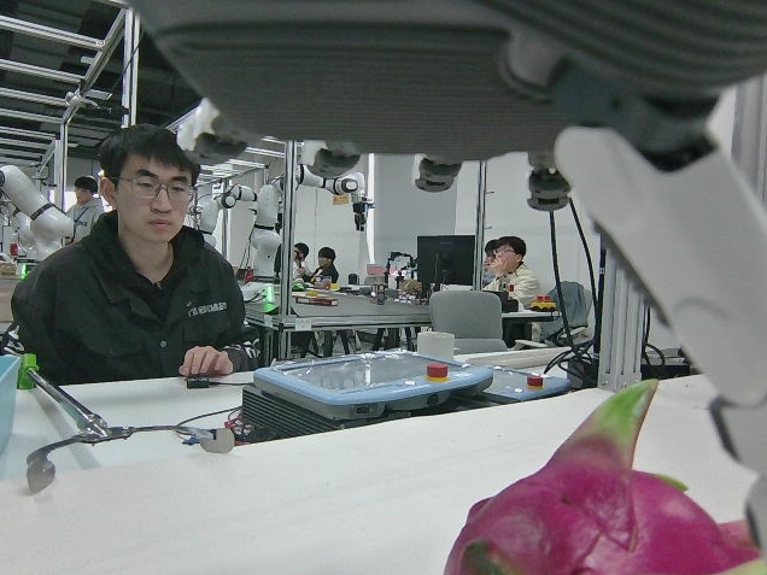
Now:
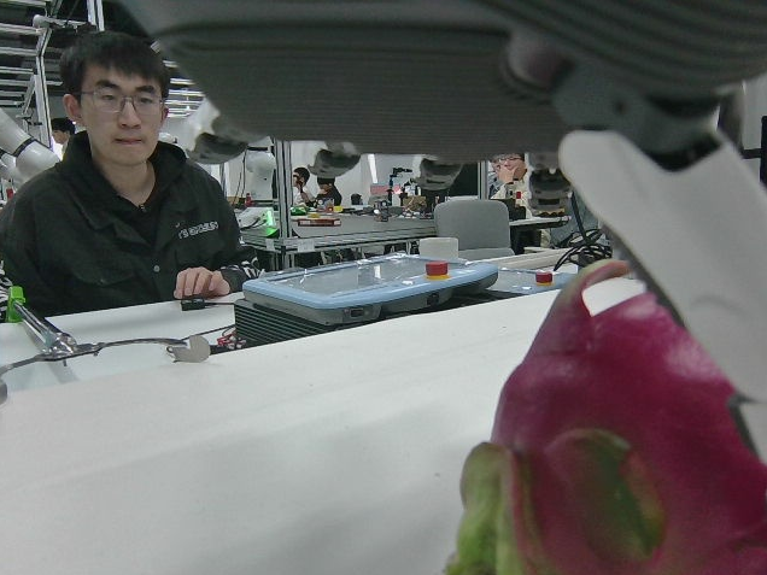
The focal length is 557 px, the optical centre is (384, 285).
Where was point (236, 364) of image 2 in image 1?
[257, 458]
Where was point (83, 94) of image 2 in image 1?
[122, 180]
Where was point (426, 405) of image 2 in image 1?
[431, 512]
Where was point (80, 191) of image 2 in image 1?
[102, 266]
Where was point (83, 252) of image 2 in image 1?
[97, 324]
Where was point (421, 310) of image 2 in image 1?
[421, 410]
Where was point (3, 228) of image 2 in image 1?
[24, 295]
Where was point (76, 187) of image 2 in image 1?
[99, 262]
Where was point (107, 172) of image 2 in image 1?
[130, 250]
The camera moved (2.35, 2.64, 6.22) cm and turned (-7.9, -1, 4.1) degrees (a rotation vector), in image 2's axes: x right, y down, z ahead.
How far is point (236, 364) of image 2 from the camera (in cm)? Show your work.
Match in image 1: (257, 458)
Lens distortion: small
Corrected for the turn = (257, 458) rotated by (7.9, 1, -4.1) degrees = (281, 384)
Disparity in x = 281 - 236 = 45 px
Pixels from centre = 281 - 384 = -103 px
Depth = (focal length * move right - pixels from centre * move ahead) / disparity = (557 * 2.35 - (-103) * 6.22) / 45 = (1308.95 - (-640.66)) / 45 = 1949.61 / 45 = 43.3 cm
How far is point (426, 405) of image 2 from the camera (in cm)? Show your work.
Match in image 1: (431, 512)
Lens distortion: small
Corrected for the turn = (431, 512) rotated by (7.9, 1, -4.1) degrees = (451, 423)
Disparity in x = 451 - 426 = 25 px
Pixels from centre = 451 - 384 = 67 px
Depth = (focal length * move right - pixels from centre * move ahead) / disparity = (557 * 2.35 - 67 * 6.22) / 25 = (1308.95 - 416.74) / 25 = 892.21 / 25 = 35.7 cm
